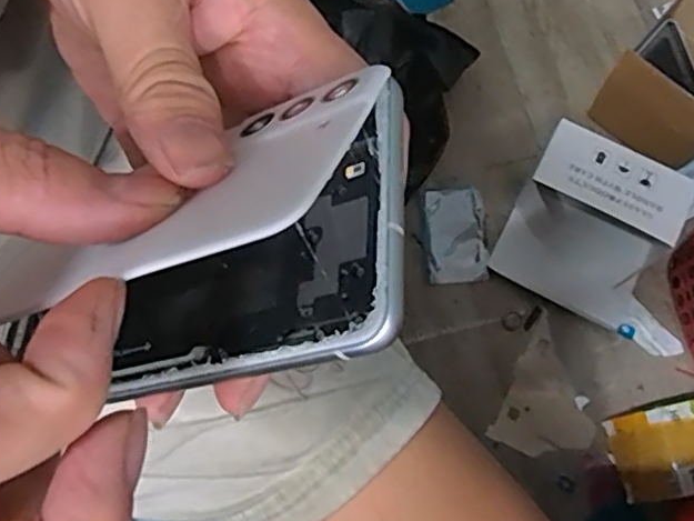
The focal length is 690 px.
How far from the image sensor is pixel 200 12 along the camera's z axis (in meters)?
0.19

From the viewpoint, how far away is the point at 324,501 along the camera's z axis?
33.4cm

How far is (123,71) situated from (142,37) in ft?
0.03

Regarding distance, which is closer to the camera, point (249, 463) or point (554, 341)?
point (249, 463)

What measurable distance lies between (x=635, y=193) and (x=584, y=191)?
6.0 centimetres

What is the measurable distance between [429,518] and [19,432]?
0.25 metres

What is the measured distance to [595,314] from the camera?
87.5 cm

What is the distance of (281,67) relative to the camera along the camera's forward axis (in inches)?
7.54

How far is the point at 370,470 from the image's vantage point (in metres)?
0.34

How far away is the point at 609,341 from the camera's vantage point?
2.848 ft

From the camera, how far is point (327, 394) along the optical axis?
1.135 feet

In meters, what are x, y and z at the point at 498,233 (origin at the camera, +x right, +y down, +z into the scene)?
(0.199, -0.035, 0.901)

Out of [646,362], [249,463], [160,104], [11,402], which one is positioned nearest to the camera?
[11,402]

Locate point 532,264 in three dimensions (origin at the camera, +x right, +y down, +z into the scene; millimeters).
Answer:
(242, 6, 894)

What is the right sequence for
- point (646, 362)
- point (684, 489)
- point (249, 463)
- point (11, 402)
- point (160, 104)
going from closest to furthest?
point (11, 402) → point (160, 104) → point (249, 463) → point (684, 489) → point (646, 362)

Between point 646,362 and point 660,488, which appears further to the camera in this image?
point 646,362

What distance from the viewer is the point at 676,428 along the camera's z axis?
769 millimetres

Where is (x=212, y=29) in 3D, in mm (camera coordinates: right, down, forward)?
(-37, -64, 192)

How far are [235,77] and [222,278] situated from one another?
5.9 centimetres

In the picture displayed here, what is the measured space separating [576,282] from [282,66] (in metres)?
0.77

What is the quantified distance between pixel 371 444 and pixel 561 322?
0.60m

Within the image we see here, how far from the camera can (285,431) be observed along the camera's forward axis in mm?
341

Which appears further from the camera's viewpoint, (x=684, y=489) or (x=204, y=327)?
(x=684, y=489)
